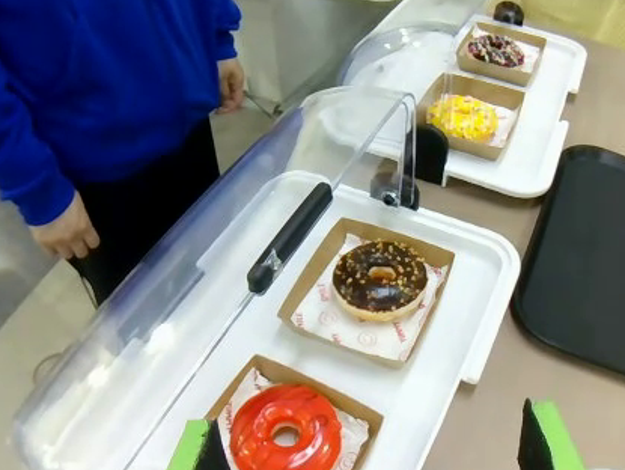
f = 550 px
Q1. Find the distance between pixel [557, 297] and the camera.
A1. 53.1 cm

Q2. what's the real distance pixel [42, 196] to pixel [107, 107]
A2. 14.8 cm

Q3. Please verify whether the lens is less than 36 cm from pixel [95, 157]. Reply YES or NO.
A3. NO

